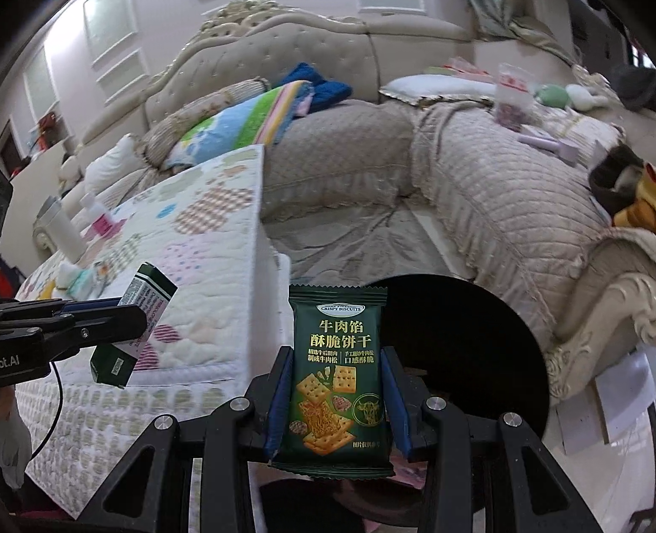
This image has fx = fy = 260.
How far off is the spot at (467, 163) from the dark green biscuit packet at (338, 368)? No need to be exact. Use a full sentence.
Between the dark green biscuit packet at (338, 368) and the spot at (467, 163), the distance is 0.79 m.
How far off is the carton at (153, 296) from the spot at (325, 210)? No need to be exact. Use a full sentence.
Between the spot at (325, 210) and the carton at (153, 296), the distance is 1.08 m.
How far off is the spot at (134, 249) from the spot at (433, 252)? No need to be exact. Use a full sentence.
Between the spot at (433, 252) and the spot at (134, 249), the distance is 0.89 m.
How far off is the spot at (248, 236) from the spot at (363, 224)? No need to be exact. Use a full sentence.
Between the spot at (363, 224) and the spot at (248, 236), the distance is 0.82 m.
What distance is the dark green biscuit packet at (338, 368) from the camera at? No need to be exact. Use a full sentence.
The distance between the lens and the dark green biscuit packet at (338, 368) is 0.11 m.
How far from the camera would you say the spot at (467, 163) is? No need to be exact. Use a full sentence.
The distance between the camera and the spot at (467, 163) comes out to 0.67 m.
Work out which of the spot at (134, 249) and the carton at (153, 296) is closer to the camera. Use a full sentence.
The spot at (134, 249) and the carton at (153, 296) differ in depth, and the closer of them is the carton at (153, 296).
Camera distance of the spot at (325, 210)? No need to be exact. Use a full sentence.
The estimated depth of the spot at (325, 210) from the camera is 1.17 m.
